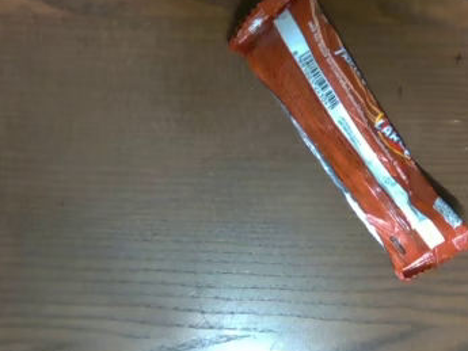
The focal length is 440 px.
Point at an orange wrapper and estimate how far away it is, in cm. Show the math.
Position in the image: (288, 41)
Opposite edges: (314, 155), (381, 111)
Apparent size = sqrt((381 - 314)**2 + (155 - 111)**2) = 80 px
True size ~ 4.5 cm
Depth = focal length * true size / apparent size = 440 * 4.5 / 80 = 24.8 cm
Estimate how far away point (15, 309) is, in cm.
24.9
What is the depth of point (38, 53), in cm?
22.4
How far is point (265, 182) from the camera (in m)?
0.251
